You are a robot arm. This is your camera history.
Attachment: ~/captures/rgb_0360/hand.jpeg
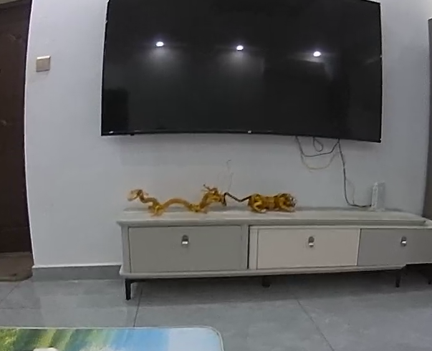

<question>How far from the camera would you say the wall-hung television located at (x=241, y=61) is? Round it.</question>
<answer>2.0 metres</answer>
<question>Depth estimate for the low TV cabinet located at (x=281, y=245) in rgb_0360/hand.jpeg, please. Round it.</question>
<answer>1.9 metres</answer>
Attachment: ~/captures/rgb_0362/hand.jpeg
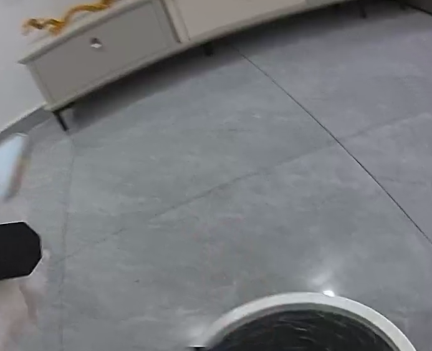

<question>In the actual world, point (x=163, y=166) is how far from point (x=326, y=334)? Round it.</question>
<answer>0.8 metres</answer>
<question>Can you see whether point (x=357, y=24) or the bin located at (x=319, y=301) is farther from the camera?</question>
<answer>Point (x=357, y=24)</answer>
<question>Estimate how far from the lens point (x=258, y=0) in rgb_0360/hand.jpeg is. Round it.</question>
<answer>2.0 metres</answer>
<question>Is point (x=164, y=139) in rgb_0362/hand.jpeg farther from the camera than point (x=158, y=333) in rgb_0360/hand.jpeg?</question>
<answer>Yes</answer>
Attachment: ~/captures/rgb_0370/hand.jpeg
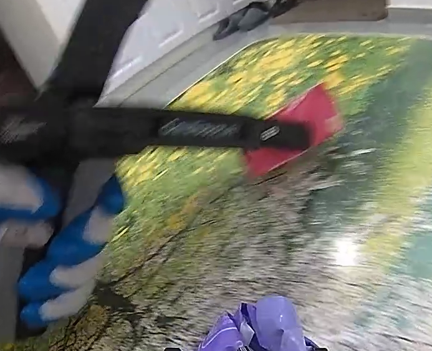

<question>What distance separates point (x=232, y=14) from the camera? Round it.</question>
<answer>2.6 metres</answer>
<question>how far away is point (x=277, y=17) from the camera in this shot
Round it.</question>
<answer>2.5 metres</answer>
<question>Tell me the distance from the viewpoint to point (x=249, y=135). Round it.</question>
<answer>0.2 metres</answer>
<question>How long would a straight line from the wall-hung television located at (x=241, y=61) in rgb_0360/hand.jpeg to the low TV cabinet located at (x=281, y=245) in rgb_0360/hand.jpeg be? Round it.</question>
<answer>1.0 metres</answer>
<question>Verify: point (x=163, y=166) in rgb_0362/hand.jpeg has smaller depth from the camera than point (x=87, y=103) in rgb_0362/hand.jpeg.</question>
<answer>Yes</answer>
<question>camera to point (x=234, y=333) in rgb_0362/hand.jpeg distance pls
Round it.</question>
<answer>0.4 metres</answer>
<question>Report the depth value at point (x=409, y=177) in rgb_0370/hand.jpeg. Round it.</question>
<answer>0.2 metres</answer>
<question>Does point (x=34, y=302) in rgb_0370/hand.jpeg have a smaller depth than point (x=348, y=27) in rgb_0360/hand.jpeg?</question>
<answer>Yes</answer>
